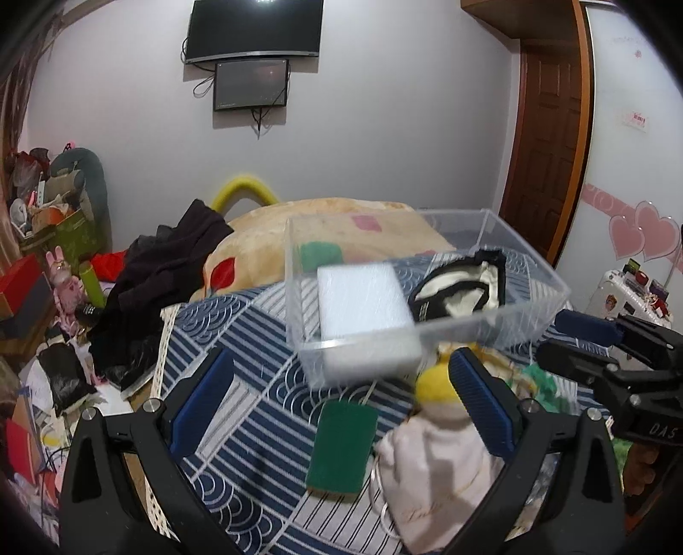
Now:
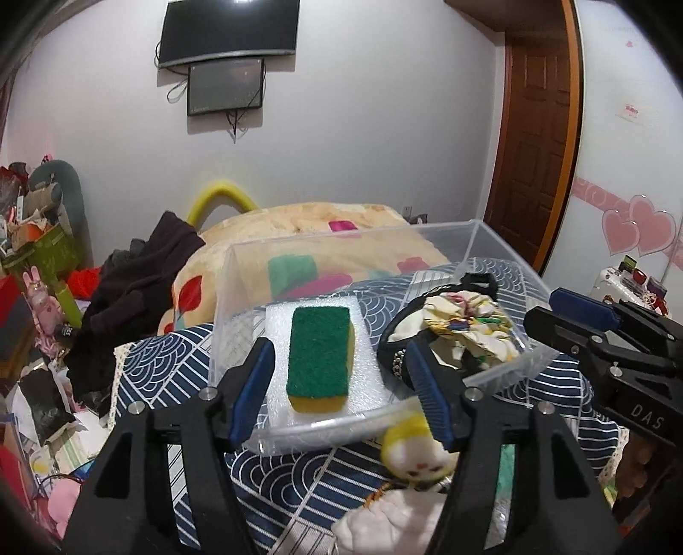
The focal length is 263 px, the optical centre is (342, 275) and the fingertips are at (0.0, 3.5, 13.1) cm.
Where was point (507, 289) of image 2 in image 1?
[513, 270]
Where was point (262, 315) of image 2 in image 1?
[308, 280]
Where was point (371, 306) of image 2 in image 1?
[400, 276]
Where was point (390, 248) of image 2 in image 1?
[408, 241]
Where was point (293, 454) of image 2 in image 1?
[340, 387]
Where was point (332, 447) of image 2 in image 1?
[373, 380]
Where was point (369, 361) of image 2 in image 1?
[404, 311]
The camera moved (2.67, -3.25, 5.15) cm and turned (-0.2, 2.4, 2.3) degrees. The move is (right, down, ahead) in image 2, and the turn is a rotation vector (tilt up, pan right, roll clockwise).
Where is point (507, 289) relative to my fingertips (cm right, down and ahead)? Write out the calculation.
Match in image 1: (513, 270)
Lens distortion: too large to triangulate
Estimated depth ≈ 21.6 cm
Right of the camera ≈ 15.8 cm
Down from the camera ≈ 1.3 cm
Offset = (right, down, depth) − fingertips = (15.8, 1.3, 21.6) − (0.0, 3.5, 13.1) = (15.8, -2.2, 8.5) cm
Between the fingers? no
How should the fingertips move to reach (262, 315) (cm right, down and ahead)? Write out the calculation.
Match in image 1: (308, 280)
Lens distortion: too large to triangulate
Estimated depth ≈ 24.2 cm
Right of the camera ≈ -7.7 cm
Down from the camera ≈ 3.8 cm
Offset = (right, down, depth) − fingertips = (-7.7, 3.8, 24.2) − (0.0, 3.5, 13.1) = (-7.7, 0.3, 11.1) cm
Between the fingers? no
